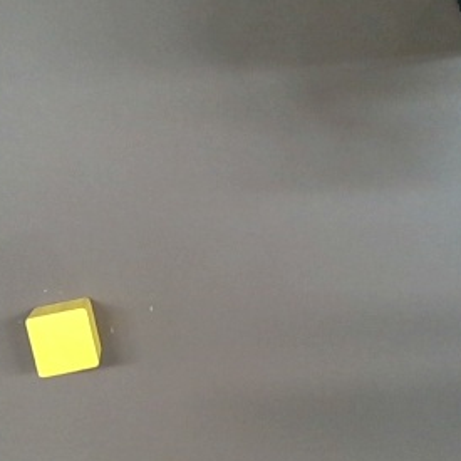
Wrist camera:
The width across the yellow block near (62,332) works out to 5.2 centimeters.
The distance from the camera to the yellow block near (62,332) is 50.9 centimeters.
